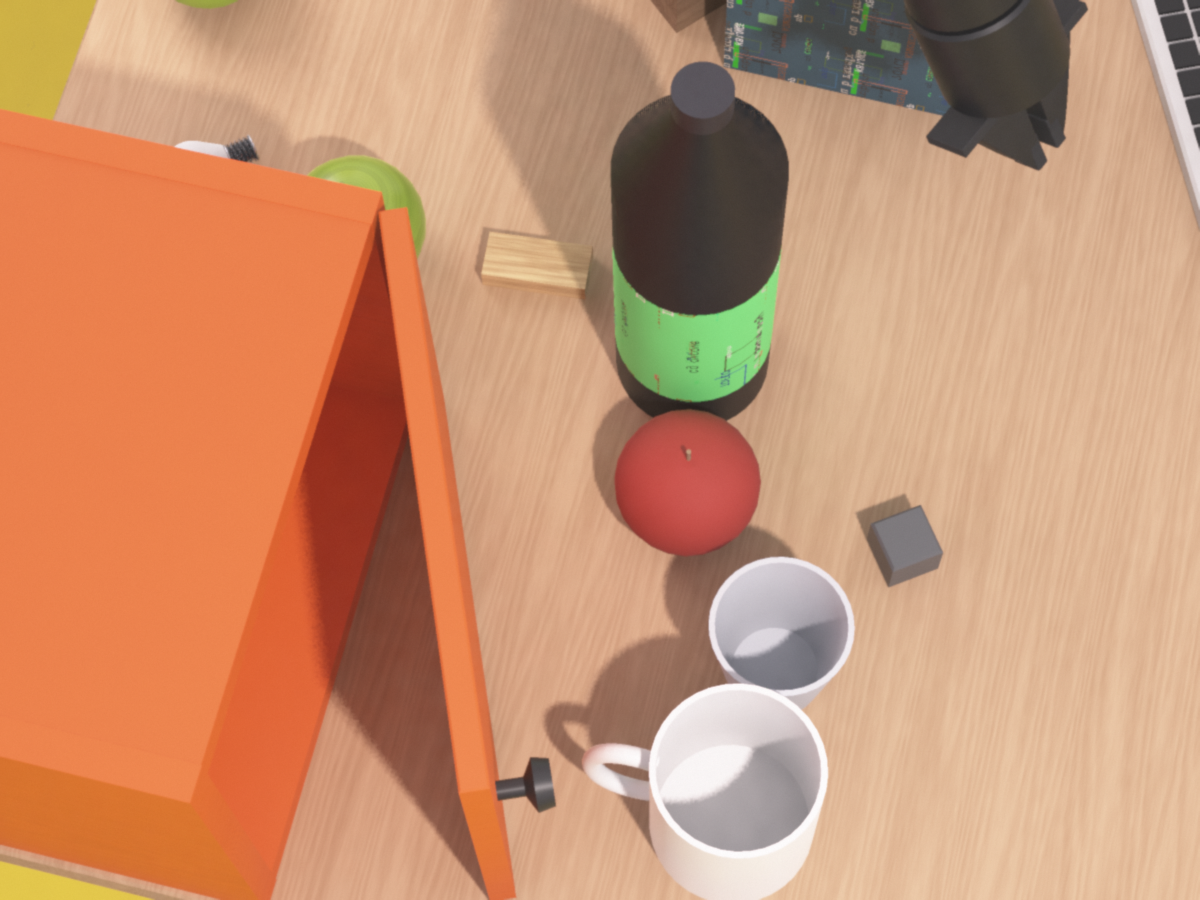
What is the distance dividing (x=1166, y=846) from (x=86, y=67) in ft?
2.555

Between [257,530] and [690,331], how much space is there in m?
0.274

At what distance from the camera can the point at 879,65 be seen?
1490mm

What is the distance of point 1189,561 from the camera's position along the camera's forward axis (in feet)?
4.661

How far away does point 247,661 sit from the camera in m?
1.391

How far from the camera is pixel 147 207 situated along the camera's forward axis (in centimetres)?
123.9

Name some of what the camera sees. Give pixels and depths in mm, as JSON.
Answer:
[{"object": "mug", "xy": [726, 790], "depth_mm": 1374}]

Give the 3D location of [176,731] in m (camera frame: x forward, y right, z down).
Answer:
(1.143, -0.189, 0.126)

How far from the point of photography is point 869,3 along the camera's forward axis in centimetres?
143.2

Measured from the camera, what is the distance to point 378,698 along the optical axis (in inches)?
55.14

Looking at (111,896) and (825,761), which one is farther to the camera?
(111,896)

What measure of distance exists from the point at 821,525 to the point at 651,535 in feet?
0.354

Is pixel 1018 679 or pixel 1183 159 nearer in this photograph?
pixel 1018 679

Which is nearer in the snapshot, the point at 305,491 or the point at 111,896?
the point at 305,491

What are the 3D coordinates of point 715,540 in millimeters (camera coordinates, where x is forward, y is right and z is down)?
(1383, 62, 49)

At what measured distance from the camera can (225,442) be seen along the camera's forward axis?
3.916ft

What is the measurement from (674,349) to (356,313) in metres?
0.169

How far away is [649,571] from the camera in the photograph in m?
1.424
